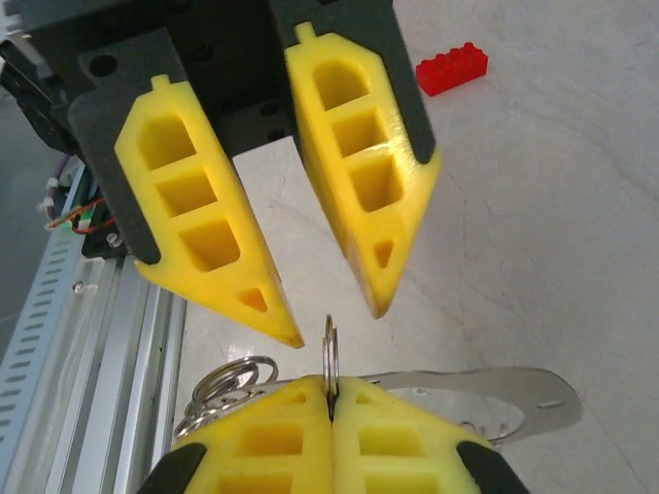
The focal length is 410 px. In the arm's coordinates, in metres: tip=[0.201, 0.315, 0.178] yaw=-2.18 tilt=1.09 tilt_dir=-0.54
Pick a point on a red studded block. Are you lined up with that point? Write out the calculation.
Red studded block: pixel (460, 66)
Going straight down, the gripper lands at: (374, 482)
Offset right in the image ~ 0.114 m
Offset up in the image ~ 0.347 m
Image right, in the arm's axes = (cos(yaw), sin(yaw)) = (cos(-2.18), sin(-2.18)) = (-0.572, -0.820)
Image up, in the arm's axes = (-sin(yaw), cos(yaw)) = (0.820, -0.572)
Move = offset right * image right + offset up * image up = 0.114 * (-0.572, -0.820) + 0.347 * (0.820, -0.572) = (0.219, -0.292) m
New position = tip + move = (0.201, 0.315) + (0.219, -0.292) = (0.420, 0.023) m
Distance to move = sqrt(0.219**2 + (-0.292)**2) = 0.365 m
Lined up (within 0.02 m)? 0.365 >= 0.02, so no
